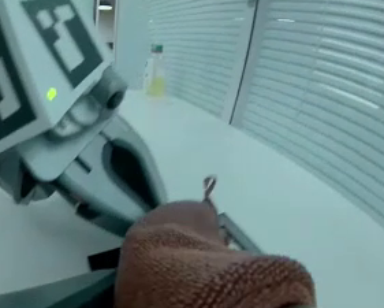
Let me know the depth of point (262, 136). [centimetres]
53.6 centimetres from the camera.
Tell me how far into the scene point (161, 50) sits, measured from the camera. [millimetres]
672 millimetres or so.
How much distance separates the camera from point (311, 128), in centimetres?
43.4 centimetres.
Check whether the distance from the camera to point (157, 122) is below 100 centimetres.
Yes.
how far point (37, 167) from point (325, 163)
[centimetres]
The distance is about 47.9 centimetres.
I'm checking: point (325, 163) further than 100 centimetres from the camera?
No.
